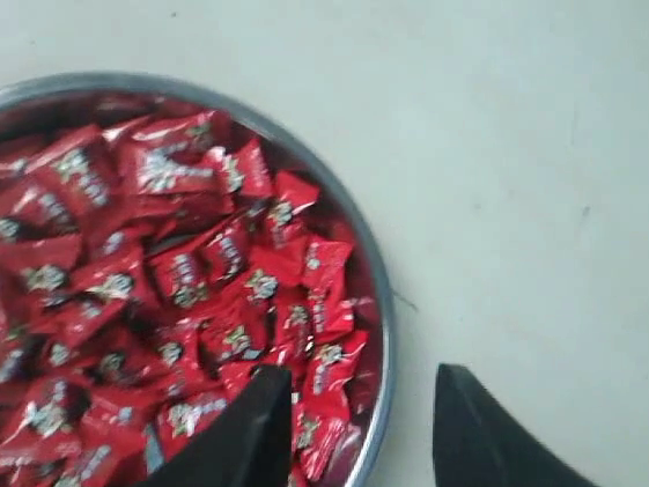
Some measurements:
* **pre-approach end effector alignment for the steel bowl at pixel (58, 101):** Left by 4.9 in, up by 1.9 in.
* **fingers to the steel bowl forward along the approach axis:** 5.6 in.
